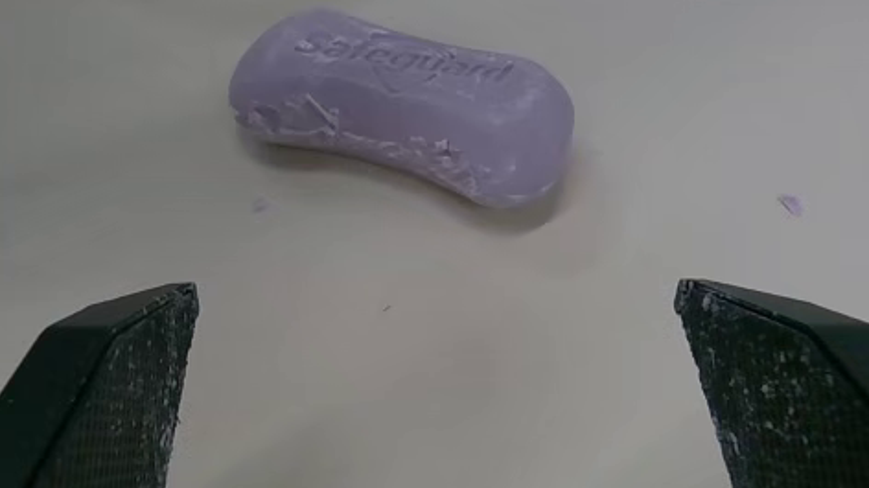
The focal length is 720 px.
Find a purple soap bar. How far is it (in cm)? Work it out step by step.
Location: (475, 122)
Endpoints: (237, 65), (568, 147)
Size in pixels = sqrt((568 - 237)**2 + (147 - 65)**2) = 341 px
Real size ~ 8.3 cm
Distance = focal length * real size / size in pixels = 720 * 8.3 / 341 = 17.5 cm
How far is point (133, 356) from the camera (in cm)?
7.9
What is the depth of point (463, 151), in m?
0.162
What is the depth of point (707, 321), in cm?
9.5
